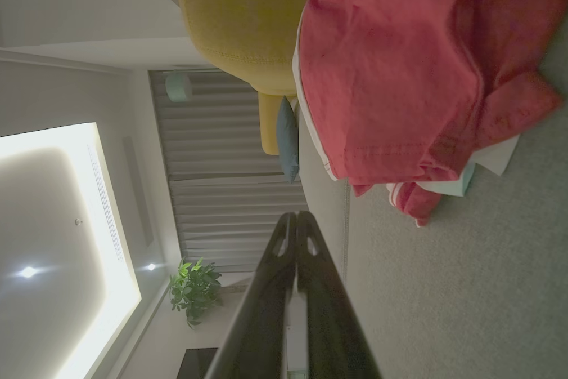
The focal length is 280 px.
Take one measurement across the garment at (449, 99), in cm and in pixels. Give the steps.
Actual size ~ 16.1 cm
Edges: (305, 99), (560, 99)
Size in the image = 560 - 305 = 255 px
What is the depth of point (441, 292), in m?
0.19
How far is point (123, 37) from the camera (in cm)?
165.5
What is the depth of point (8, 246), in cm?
186.1
